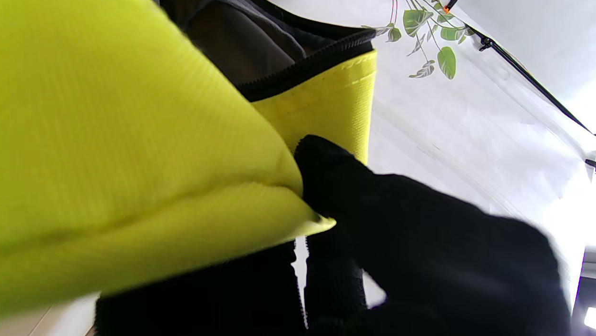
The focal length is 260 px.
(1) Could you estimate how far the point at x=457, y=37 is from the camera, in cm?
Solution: About 83.2 cm
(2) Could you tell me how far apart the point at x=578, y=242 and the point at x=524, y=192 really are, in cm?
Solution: About 18.5 cm
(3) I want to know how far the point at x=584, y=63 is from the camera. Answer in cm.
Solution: About 77.5 cm
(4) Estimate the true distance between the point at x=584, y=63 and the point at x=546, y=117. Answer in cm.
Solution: About 17.2 cm
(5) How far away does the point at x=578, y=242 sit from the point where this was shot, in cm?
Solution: About 69.0 cm
